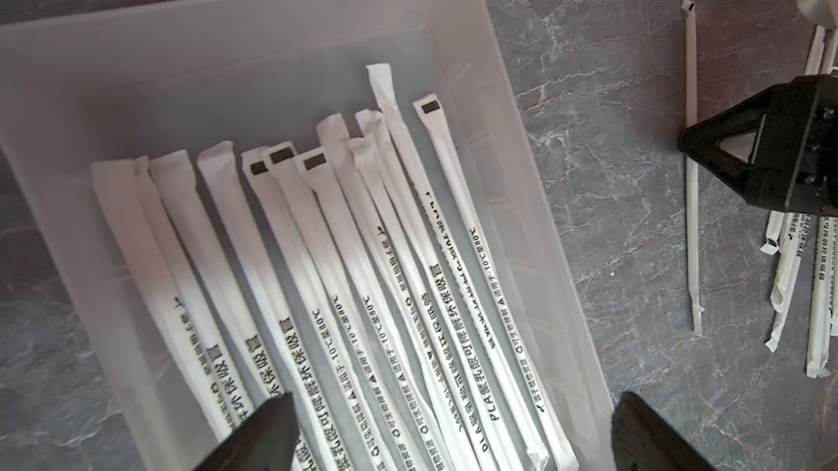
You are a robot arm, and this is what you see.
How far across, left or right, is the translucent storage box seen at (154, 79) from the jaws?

Estimate: 5.2 in to the left.

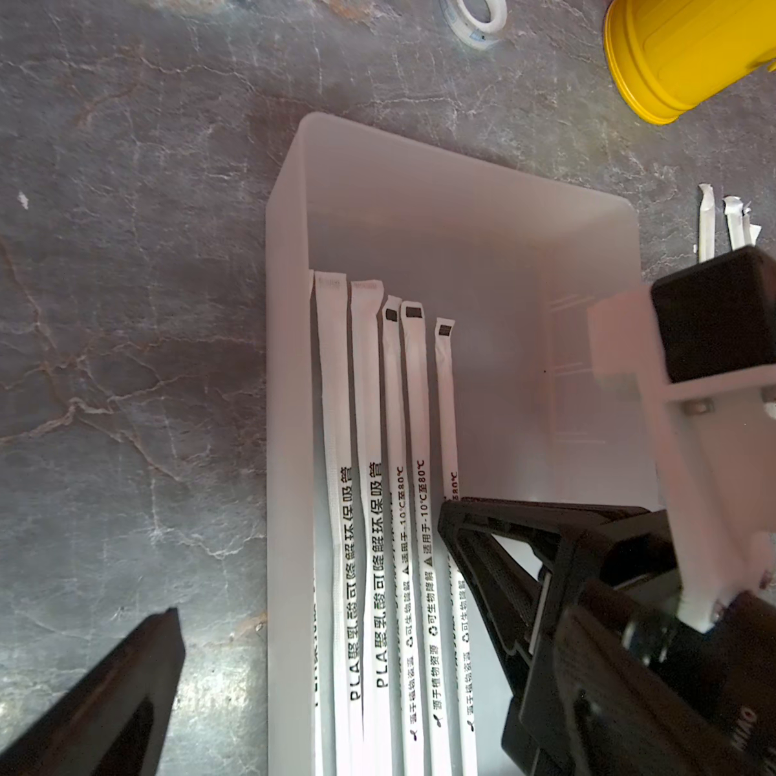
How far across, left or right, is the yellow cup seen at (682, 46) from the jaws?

Estimate: 8.0 in to the right.

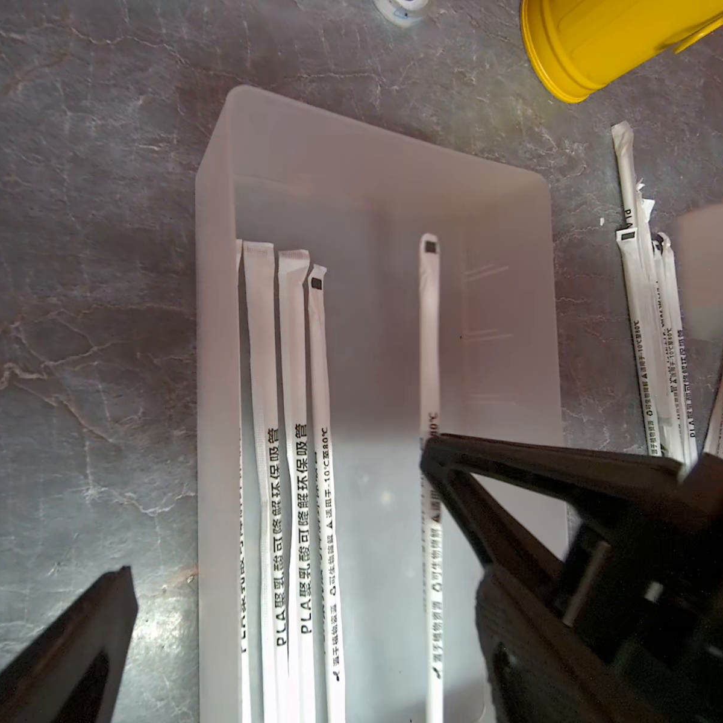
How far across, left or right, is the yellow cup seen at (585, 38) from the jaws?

Estimate: 7.7 in to the right.

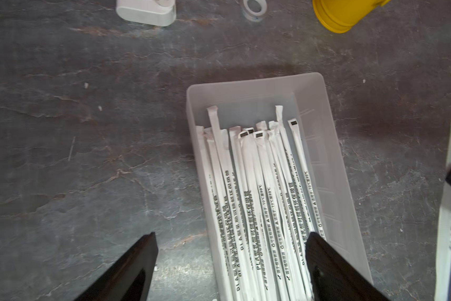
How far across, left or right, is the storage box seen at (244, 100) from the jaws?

Estimate: 0.8 in to the right.

